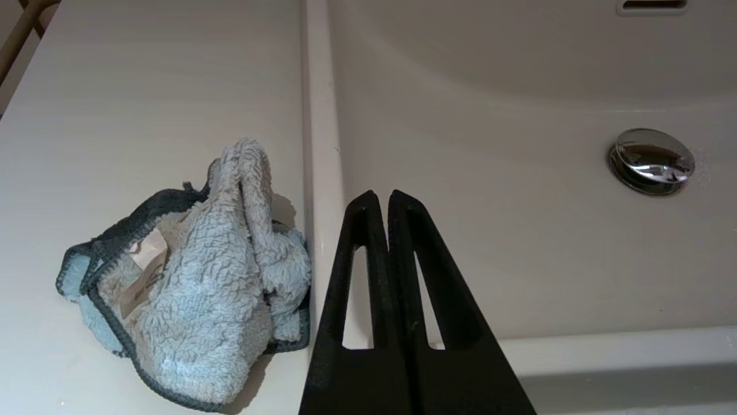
<question>Roughly how far is the crumpled light grey towel near [197, 288] from the point at [79, 82] in the actual scene?</question>
<answer>About 28.9 cm, straight-line.</answer>
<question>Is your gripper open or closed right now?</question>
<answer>My gripper is closed, or very nearly so.</answer>
<question>Quick sanity check: the point at [142, 85] more than 95 cm out from the camera? (Y/N)</question>
<answer>N</answer>
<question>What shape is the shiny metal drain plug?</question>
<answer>The drain plug is round.</answer>
<question>I'd like the distance from the camera to the crumpled light grey towel near [197, 288].</question>
<answer>Its depth is about 18.8 cm.</answer>
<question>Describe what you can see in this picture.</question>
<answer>A crumpled, fluffy cloth with dark edging lies on a white surface beside a white sink with a shiny metal drain plug, and my black gripper is in the foreground.</answer>
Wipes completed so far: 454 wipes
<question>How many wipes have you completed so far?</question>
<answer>I have completed 454 wipes so far.</answer>
<question>In this picture, how far from the camera is the sink basin near [529, 251]?</question>
<answer>It's about 34.1 cm away.</answer>
